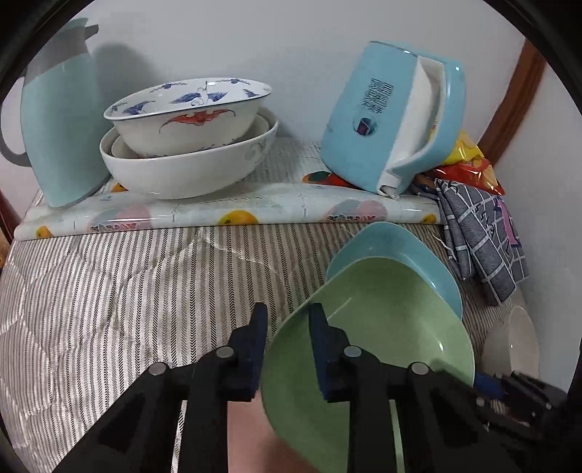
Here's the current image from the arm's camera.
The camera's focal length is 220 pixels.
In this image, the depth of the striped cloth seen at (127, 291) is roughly 15.2 cm.
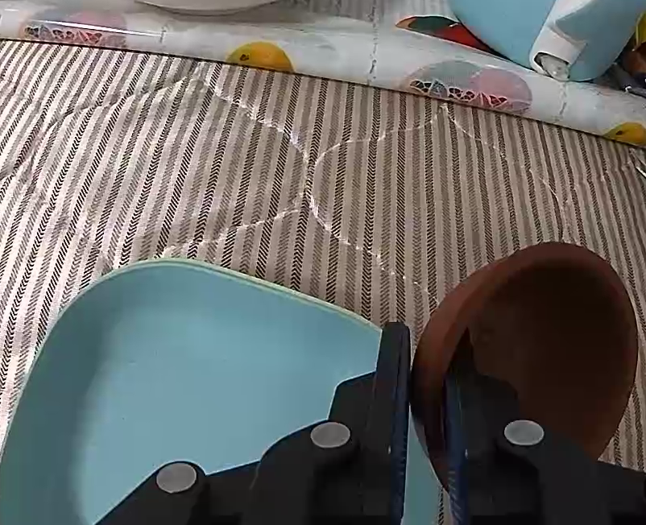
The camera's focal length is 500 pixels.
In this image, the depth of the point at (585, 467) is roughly 6.6 cm.
